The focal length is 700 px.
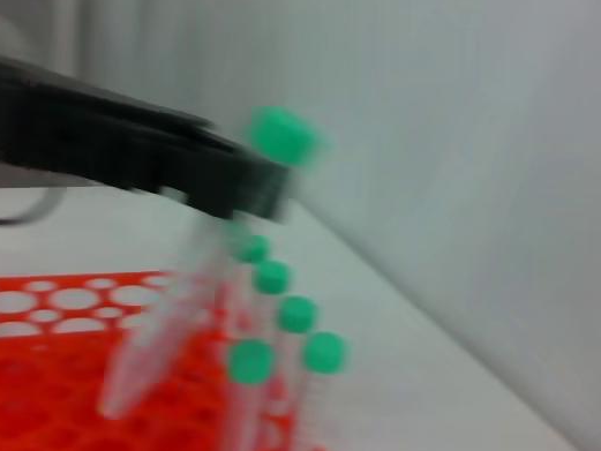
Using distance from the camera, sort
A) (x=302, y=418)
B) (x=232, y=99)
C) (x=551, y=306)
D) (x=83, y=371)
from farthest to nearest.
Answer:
1. (x=232, y=99)
2. (x=551, y=306)
3. (x=83, y=371)
4. (x=302, y=418)

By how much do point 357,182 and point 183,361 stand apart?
295mm

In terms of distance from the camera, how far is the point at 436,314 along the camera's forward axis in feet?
1.89

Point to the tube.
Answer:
(158,339)

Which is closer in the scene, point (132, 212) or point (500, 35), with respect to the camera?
point (500, 35)

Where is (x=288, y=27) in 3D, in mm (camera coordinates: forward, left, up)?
(751, 12, 213)

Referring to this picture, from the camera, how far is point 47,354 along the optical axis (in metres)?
0.41

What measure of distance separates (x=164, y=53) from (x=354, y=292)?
601 mm

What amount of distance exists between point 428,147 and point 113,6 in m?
0.77

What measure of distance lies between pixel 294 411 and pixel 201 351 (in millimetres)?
115

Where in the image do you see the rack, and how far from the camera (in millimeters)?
[25, 403], 371 millimeters

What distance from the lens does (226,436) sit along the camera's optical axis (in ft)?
1.06

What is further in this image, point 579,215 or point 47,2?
point 47,2

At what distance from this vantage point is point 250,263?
1.274 feet

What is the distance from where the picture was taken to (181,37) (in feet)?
3.23

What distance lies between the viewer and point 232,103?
0.87m

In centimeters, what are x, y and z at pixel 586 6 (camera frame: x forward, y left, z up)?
(44.5, -18.4, 14.1)

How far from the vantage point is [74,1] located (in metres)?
1.13

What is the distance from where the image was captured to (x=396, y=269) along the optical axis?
61.9 cm
